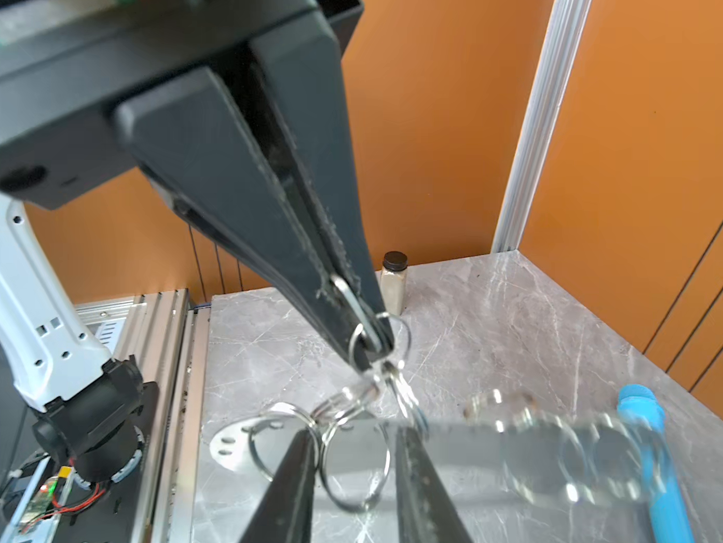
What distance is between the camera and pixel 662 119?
0.522m

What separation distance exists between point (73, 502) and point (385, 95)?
66.7 cm

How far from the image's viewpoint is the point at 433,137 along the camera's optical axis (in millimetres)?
672

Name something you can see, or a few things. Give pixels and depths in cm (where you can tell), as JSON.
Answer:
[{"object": "small jar", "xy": [393, 280], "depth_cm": 61.4}, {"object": "keyring", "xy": [320, 453]}]

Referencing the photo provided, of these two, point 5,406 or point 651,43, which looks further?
point 651,43

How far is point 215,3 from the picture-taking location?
6.4 centimetres

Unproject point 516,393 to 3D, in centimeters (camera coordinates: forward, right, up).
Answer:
(51.6, 22.1, -16.0)

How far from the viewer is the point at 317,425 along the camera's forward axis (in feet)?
0.345

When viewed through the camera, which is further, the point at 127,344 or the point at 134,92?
the point at 127,344

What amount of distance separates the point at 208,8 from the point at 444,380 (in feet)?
1.795

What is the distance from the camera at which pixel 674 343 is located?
0.560m

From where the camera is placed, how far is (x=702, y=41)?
1.514 ft

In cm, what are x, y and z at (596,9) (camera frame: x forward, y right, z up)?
(58.2, 40.6, 42.5)

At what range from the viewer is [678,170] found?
0.515m

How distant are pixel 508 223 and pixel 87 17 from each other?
872 mm

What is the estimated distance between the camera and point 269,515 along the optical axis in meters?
0.068

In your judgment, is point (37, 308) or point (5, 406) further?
point (5, 406)

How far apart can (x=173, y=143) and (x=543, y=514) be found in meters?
0.504
